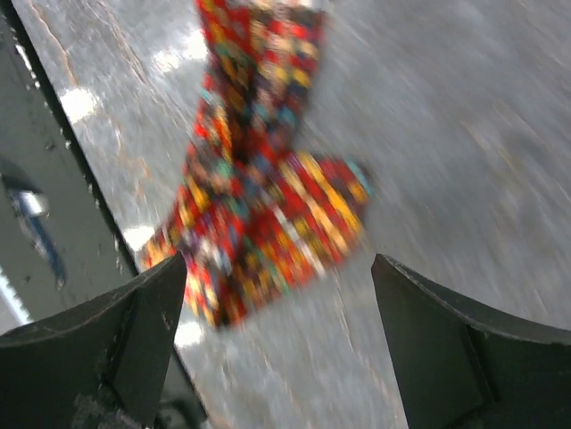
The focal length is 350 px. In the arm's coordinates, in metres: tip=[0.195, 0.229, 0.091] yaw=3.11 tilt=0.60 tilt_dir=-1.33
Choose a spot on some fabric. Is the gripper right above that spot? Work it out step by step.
Fabric: pixel (264, 214)
Spot straight below the gripper: (301, 216)
Gap right in the image ≈ -0.023 m
Gap up in the image ≈ -0.001 m
Image right, in the arm's axes = (cos(yaw), sin(yaw)) = (cos(3.11), sin(3.11)) = (-1.000, 0.032)
Image up, in the arm's axes = (-sin(yaw), cos(yaw)) = (-0.032, -1.000)
Move = gap right × image right + gap up × image up = -0.023 × (-1.000, 0.032) + (-0.001) × (-0.032, -1.000) = (0.023, 0.000) m
Goal = tip + move = (0.195, 0.229) + (0.023, 0.000) = (0.218, 0.229) m
Distance to move = √(0.023² + 0.000²) = 0.023 m
Lined up (within 0.02 m)? 0.023 ≥ 0.02, so no
